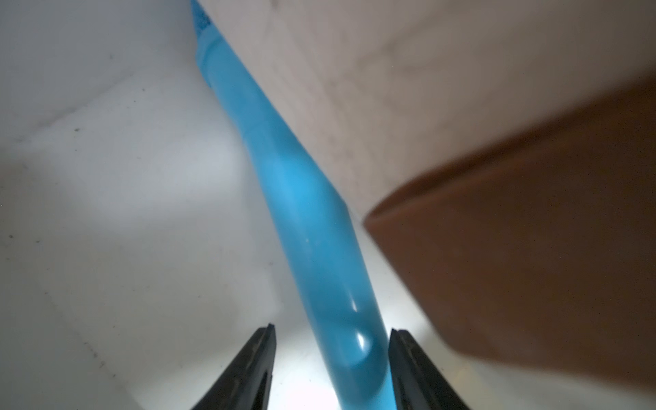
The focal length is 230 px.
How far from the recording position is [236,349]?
0.124 meters

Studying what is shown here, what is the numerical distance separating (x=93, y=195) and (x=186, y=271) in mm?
52

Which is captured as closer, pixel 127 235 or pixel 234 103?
pixel 234 103

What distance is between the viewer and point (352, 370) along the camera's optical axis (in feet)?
0.304

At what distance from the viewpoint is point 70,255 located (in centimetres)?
10.7

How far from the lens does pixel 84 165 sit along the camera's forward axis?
0.105 meters

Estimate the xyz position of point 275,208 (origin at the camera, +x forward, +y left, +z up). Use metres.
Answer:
(0.091, 0.022, 0.000)

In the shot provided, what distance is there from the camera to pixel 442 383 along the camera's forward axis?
6.5cm

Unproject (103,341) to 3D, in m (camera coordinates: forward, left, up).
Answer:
(0.111, 0.111, -0.060)

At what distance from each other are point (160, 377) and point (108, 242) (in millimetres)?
68

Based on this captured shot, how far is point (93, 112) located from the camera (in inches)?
4.10

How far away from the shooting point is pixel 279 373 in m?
0.129

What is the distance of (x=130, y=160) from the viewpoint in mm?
109

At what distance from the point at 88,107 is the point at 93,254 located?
6.3 centimetres

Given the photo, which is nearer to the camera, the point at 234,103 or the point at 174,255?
the point at 234,103

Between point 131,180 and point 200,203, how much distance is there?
1.24 inches

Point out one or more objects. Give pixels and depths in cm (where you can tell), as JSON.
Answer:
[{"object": "blurred brown block", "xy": [533, 248]}, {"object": "blue microphone", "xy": [312, 230], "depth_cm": 8.8}]
